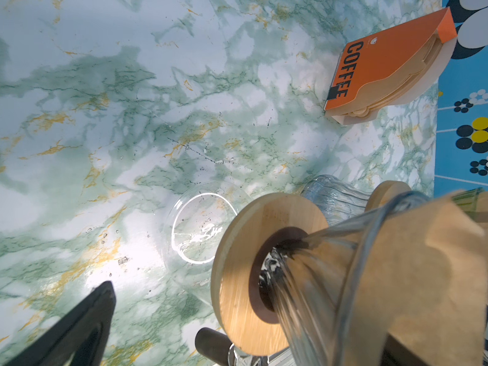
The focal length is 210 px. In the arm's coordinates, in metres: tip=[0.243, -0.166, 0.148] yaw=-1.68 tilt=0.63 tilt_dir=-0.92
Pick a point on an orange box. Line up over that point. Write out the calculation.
Orange box: at (390, 65)
Going straight down, the gripper lands at: (150, 218)
Error right in the image: about 0.282 m
Error up in the image: about 0.170 m
Image right, in the arm's axes = (cos(yaw), sin(yaw)) = (cos(-1.68), sin(-1.68)) = (-0.109, -0.994)
Image up, in the arm's axes = (-sin(yaw), cos(yaw)) = (0.994, -0.109)
Move = error right * image right + error up * image up = 0.282 * (-0.109, -0.994) + 0.170 * (0.994, -0.109) = (0.138, -0.299) m
Target = tip + move = (0.243, -0.166) + (0.138, -0.299) = (0.381, -0.465) m
Length of the move = sqrt(0.138^2 + (-0.299)^2) = 0.329 m
Already lined up (within 0.02 m)? 0.329 >= 0.02, so no
